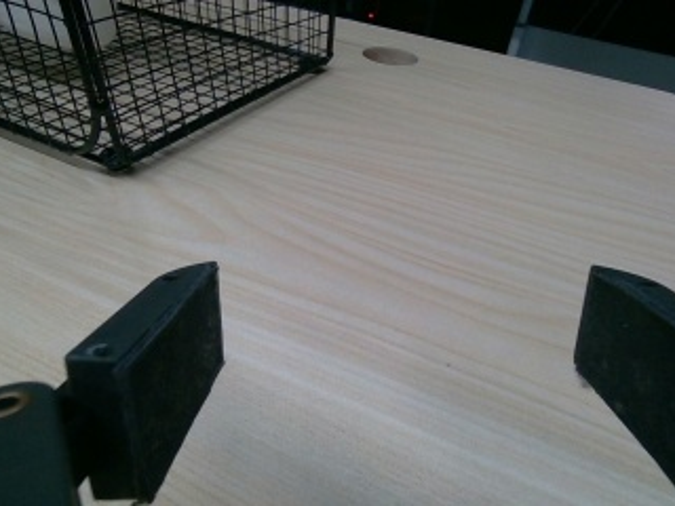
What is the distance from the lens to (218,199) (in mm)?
220

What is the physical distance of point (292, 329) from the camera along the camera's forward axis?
0.16 meters

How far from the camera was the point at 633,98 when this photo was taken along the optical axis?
1.186 ft

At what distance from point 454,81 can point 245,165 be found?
7.98 inches

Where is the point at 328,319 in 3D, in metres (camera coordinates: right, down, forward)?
(-0.003, 0.024, 0.168)

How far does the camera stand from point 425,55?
0.40 meters

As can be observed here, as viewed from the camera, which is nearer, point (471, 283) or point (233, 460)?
point (233, 460)

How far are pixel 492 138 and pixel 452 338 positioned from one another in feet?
0.56

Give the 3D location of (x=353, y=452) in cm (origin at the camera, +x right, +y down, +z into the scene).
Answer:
(0.5, 5.7, 13.1)

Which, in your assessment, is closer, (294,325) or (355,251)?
(294,325)

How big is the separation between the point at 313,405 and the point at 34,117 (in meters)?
0.24

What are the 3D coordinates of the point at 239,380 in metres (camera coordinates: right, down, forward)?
(-0.031, 0.040, 0.147)

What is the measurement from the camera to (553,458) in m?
0.13

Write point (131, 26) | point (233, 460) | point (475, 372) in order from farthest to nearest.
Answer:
1. point (131, 26)
2. point (475, 372)
3. point (233, 460)

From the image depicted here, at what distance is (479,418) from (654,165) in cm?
23.2

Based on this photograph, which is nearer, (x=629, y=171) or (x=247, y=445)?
(x=247, y=445)

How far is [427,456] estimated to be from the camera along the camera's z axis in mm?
131

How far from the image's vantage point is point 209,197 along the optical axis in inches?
8.66

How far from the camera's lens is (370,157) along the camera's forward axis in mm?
260

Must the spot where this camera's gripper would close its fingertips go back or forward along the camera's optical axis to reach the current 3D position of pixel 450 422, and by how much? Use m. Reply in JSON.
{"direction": "forward", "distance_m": 0.028}

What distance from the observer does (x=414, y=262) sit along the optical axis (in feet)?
0.64

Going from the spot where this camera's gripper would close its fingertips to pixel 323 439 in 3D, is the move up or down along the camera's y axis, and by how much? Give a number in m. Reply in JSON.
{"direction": "down", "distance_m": 0.048}

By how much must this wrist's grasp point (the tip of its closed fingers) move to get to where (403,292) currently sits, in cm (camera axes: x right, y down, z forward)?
(1.4, 0.9, 6.9)

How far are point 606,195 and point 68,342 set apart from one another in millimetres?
263

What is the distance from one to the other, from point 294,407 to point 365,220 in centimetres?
10.1

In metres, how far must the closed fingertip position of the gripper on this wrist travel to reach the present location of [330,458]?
0.06

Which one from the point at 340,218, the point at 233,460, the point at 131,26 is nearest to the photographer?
the point at 233,460
